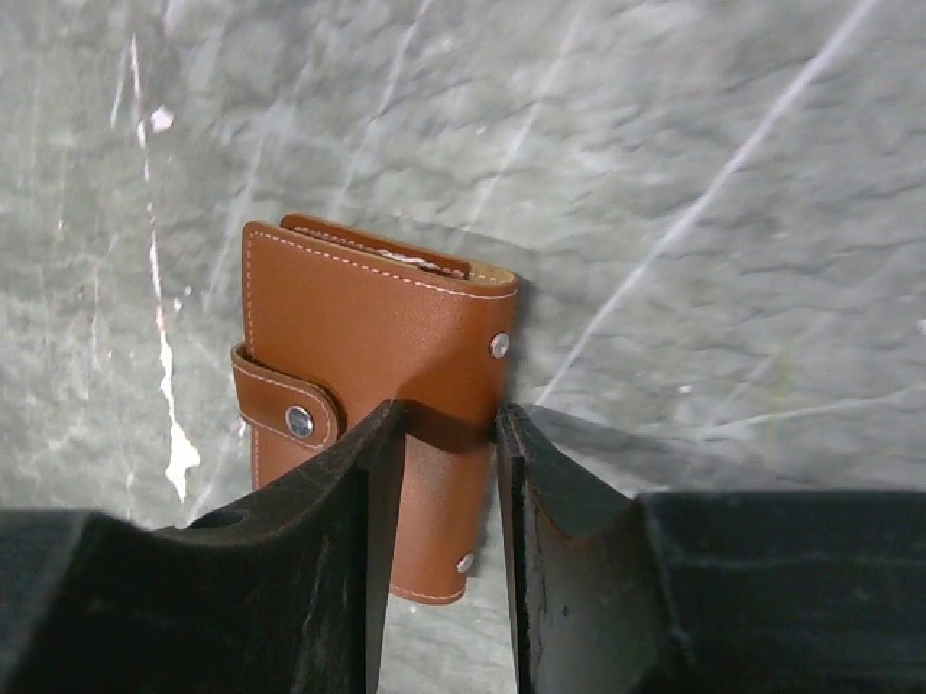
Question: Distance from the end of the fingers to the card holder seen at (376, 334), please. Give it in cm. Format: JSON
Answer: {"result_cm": 2.9}

